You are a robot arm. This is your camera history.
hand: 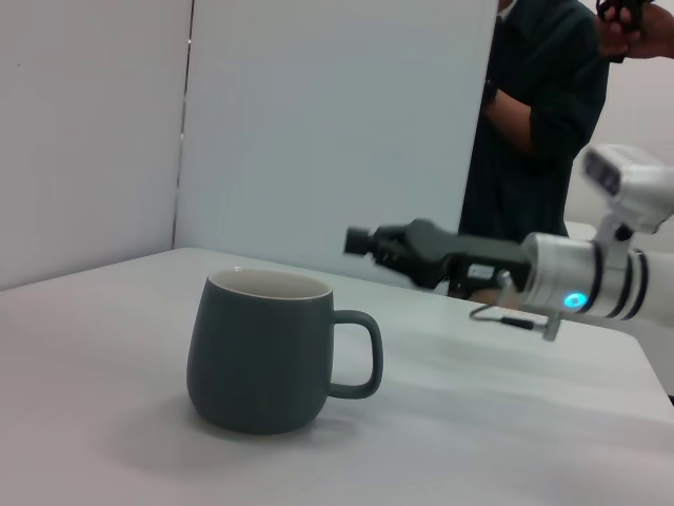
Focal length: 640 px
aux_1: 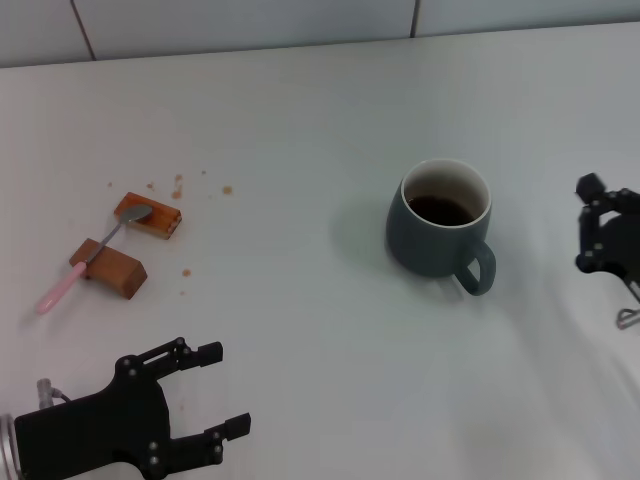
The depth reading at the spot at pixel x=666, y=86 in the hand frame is 200 cm.
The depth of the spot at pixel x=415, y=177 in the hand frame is 79 cm.
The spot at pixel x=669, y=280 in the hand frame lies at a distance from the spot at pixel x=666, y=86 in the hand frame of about 183 cm.
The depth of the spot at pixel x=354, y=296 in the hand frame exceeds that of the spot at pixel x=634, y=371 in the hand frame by 14 cm.
